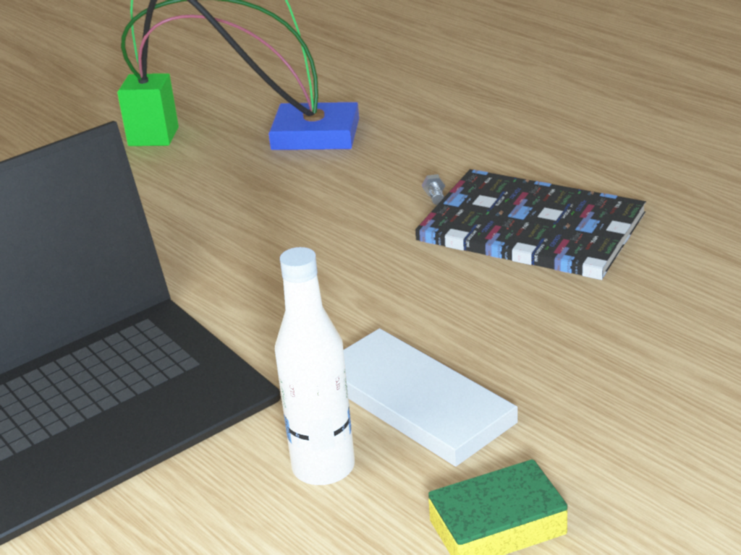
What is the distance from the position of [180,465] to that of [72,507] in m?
0.11

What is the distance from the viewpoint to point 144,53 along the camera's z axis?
67.24 inches

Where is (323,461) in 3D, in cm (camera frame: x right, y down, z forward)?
(-4.3, 16.8, 115.5)

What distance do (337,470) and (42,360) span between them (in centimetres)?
37.5

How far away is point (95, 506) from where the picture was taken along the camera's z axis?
1.17 meters

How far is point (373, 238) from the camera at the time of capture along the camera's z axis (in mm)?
1525

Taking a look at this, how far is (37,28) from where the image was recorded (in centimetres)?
218.1

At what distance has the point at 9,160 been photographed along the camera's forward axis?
129.4 cm

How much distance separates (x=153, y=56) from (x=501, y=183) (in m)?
0.73

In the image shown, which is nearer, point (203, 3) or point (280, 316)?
point (280, 316)

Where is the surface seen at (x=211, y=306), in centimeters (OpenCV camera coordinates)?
(-17.9, 3.2, 143.0)

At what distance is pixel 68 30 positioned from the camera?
7.094ft

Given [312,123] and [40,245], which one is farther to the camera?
[312,123]

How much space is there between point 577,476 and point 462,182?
0.54 metres

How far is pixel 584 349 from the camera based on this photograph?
1.31 meters

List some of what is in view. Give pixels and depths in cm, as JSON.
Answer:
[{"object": "book", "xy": [533, 222], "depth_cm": 150.0}, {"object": "bottle", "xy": [312, 377], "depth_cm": 110.2}]

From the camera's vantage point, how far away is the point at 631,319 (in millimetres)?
1351

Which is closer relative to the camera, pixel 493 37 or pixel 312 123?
pixel 312 123
